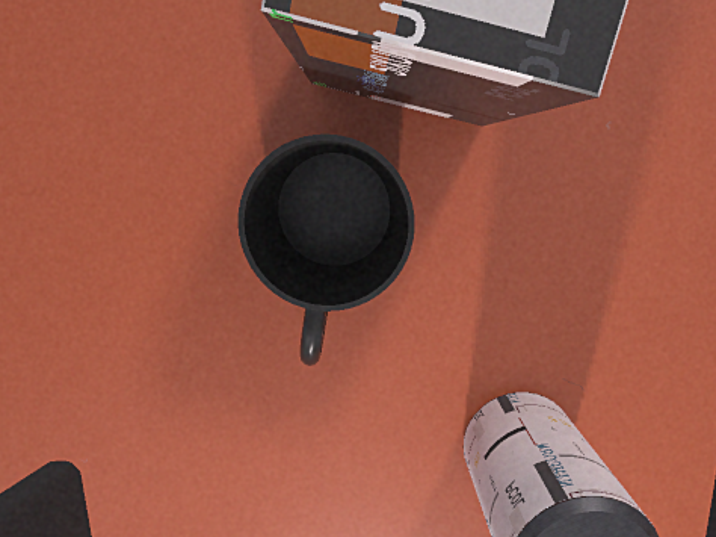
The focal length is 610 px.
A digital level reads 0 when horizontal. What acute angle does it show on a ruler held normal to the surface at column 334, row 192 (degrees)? 90 deg
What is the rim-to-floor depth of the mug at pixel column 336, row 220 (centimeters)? 7.5 centimetres
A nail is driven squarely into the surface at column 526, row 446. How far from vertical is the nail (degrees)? 90 deg
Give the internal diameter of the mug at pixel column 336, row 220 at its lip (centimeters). 7.0 centimetres
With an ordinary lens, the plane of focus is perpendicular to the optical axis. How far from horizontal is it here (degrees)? 10 deg
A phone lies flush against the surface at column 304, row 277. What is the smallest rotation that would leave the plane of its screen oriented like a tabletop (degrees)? 86 deg
